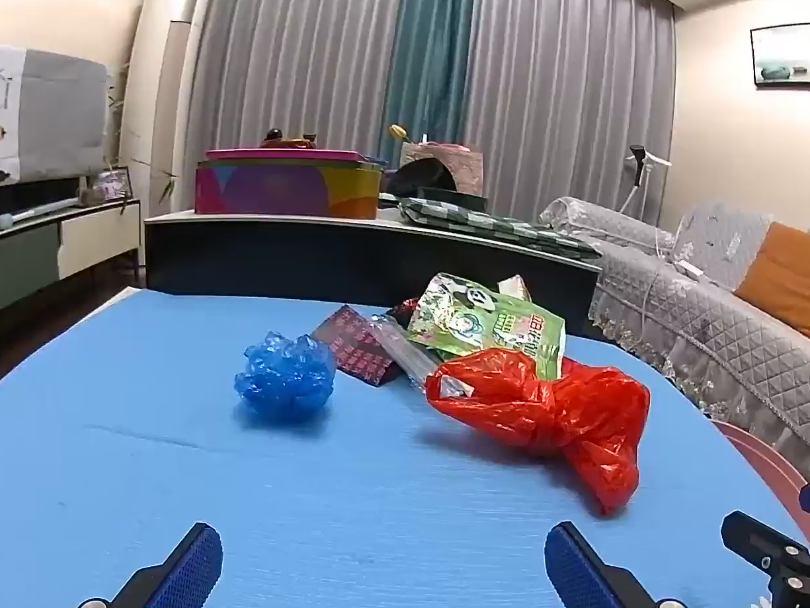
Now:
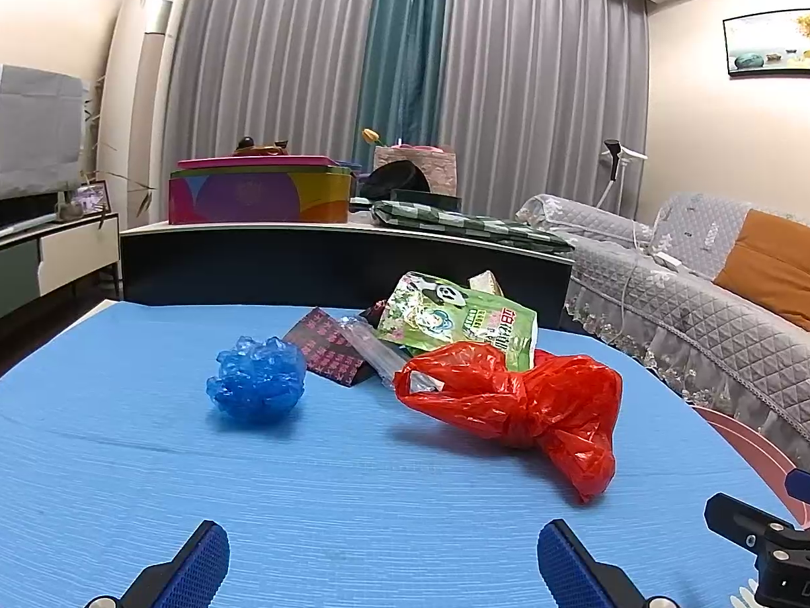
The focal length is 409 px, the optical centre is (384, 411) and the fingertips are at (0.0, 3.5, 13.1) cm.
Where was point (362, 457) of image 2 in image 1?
[389, 460]
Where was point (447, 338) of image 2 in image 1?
[477, 342]
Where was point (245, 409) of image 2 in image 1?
[274, 406]
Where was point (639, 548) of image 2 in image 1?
[657, 560]
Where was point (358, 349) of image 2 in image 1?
[387, 349]
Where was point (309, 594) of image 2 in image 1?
[336, 597]
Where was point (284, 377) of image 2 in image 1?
[315, 377]
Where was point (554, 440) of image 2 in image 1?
[580, 450]
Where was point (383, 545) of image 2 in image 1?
[409, 550]
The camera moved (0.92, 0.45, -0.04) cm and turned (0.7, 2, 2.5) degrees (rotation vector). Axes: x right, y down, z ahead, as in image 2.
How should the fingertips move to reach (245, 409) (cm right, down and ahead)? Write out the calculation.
In image 1: (274, 406)
Lens distortion: too large to triangulate
Depth ≈ 23.9 cm
Right of the camera ≈ -8.5 cm
Down from the camera ≈ -0.1 cm
From the fingertips = (right, down, depth) − fingertips = (-8.5, -0.1, 23.9) − (0.0, 3.5, 13.1) = (-8.5, -3.6, 10.8) cm
Is that point where the fingertips would close? no
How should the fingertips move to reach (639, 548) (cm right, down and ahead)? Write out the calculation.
In image 1: (657, 560)
Lens distortion: too large to triangulate
Depth ≈ 18.2 cm
Right of the camera ≈ 13.9 cm
Down from the camera ≈ 7.5 cm
From the fingertips = (right, down, depth) − fingertips = (13.9, 7.5, 18.2) − (0.0, 3.5, 13.1) = (13.9, 4.0, 5.1) cm
Is that point where the fingertips would close? no
